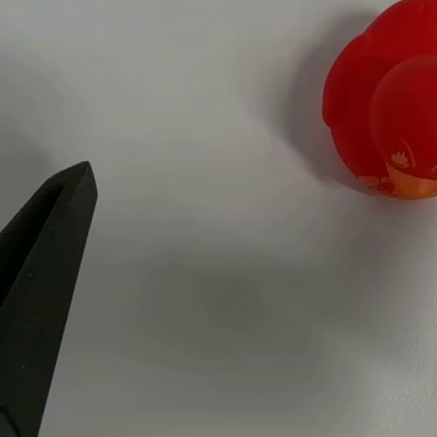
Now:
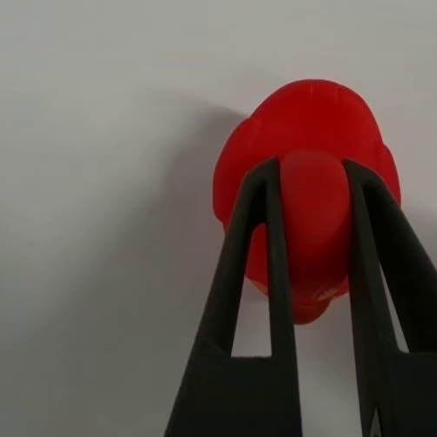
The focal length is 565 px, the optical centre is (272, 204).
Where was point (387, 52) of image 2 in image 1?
out of view
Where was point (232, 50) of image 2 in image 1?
out of view
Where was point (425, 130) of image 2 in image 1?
out of view
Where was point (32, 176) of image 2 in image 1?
out of view
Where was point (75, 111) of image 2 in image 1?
out of view
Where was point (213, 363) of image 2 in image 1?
on the gripper
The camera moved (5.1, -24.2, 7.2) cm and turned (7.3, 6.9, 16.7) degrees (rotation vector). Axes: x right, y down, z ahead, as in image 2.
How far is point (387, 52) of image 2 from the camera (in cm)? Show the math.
In image 1: out of view, so can't triangulate
Depth by eye ≈ 17.8 cm
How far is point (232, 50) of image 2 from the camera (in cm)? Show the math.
In image 1: out of view, so can't triangulate
Depth by eye ≈ 17.7 cm
